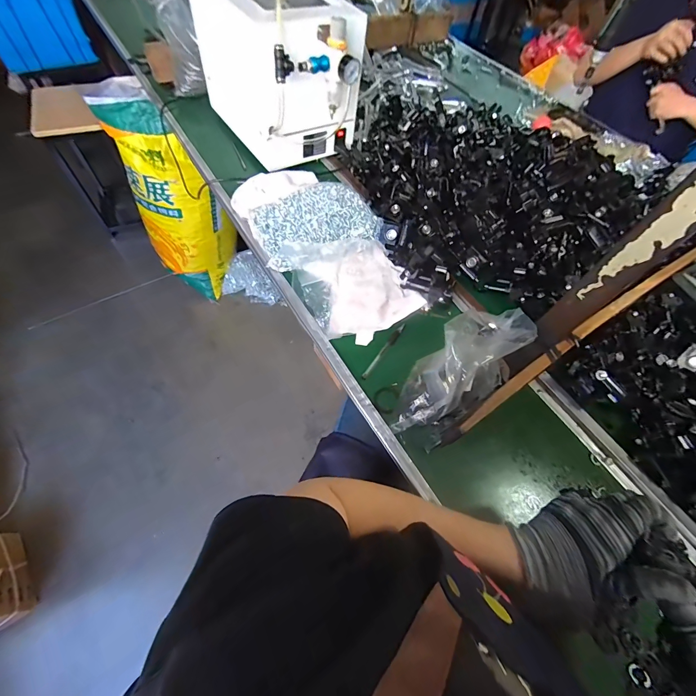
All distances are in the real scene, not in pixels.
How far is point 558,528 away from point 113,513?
1220 millimetres

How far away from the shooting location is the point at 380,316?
1.895 ft

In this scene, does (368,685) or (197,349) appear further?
(197,349)

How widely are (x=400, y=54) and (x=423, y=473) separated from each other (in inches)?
51.20

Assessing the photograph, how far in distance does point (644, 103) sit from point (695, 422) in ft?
3.052

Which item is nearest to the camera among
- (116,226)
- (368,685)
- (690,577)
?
(368,685)

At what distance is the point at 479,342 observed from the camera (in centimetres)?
51.0

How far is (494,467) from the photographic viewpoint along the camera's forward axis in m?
0.470

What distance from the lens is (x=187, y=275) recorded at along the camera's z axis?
1438 mm

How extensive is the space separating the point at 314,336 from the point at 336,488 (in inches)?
10.53

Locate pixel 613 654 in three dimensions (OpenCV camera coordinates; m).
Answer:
(0.284, 0.327, 0.356)

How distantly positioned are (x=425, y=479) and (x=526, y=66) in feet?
8.737

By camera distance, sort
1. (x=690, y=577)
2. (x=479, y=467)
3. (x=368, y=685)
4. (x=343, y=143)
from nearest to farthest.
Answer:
1. (x=368, y=685)
2. (x=690, y=577)
3. (x=479, y=467)
4. (x=343, y=143)

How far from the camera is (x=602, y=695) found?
0.331m

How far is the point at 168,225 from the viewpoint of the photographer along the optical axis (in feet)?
3.849

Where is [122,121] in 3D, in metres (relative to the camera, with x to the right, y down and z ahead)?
(-0.591, -0.593, 0.874)

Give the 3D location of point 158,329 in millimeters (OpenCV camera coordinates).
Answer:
(-777, -74, 1364)

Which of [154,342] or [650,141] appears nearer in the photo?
[650,141]

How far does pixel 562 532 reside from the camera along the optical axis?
312 millimetres

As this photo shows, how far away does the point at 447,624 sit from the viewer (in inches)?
7.72

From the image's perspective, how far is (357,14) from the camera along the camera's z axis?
1.877 ft

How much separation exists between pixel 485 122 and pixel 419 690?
1.080m

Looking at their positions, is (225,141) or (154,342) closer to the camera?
(225,141)
